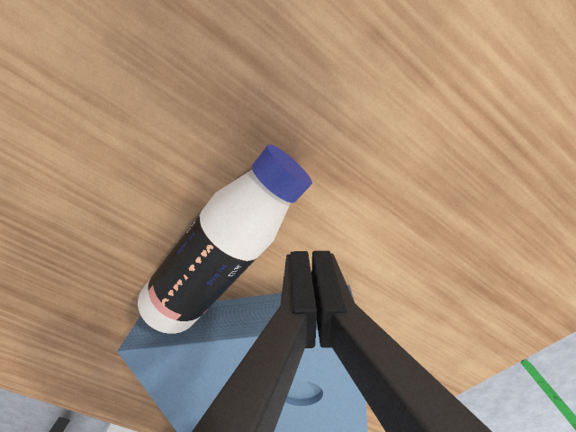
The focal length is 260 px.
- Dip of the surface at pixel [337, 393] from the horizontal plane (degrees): 0°
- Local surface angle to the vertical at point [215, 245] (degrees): 74°
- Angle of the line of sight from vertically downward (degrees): 27°
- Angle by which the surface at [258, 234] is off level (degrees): 30°
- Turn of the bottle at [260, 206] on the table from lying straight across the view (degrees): 50°
